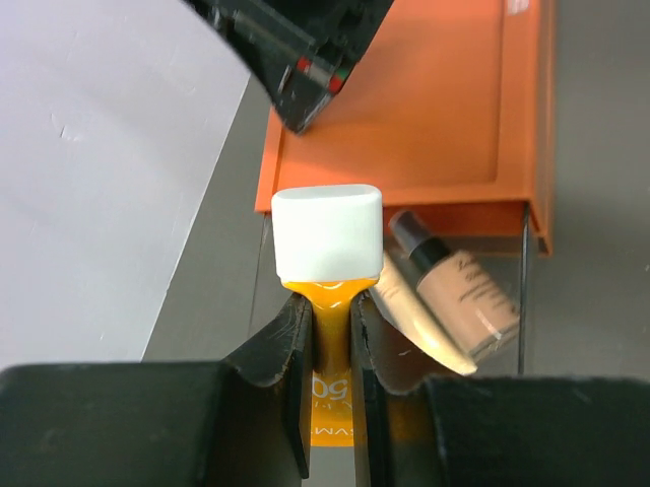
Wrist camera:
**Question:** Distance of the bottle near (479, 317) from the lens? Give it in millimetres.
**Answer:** I'd say 207 millimetres.

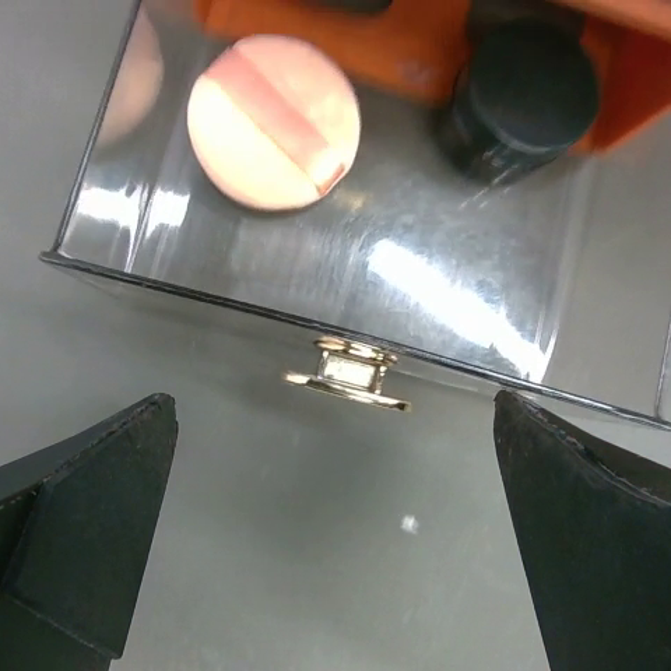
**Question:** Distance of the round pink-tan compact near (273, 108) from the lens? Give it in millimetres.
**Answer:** I'd say 174 millimetres.

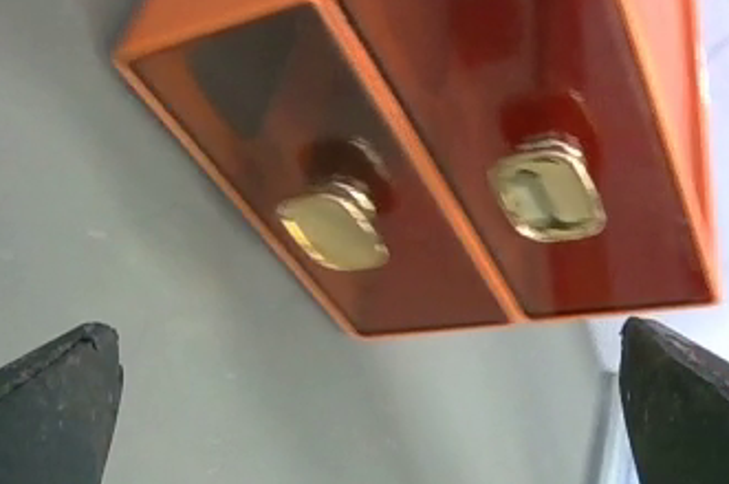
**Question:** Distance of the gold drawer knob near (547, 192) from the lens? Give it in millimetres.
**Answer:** I'd say 251 millimetres.

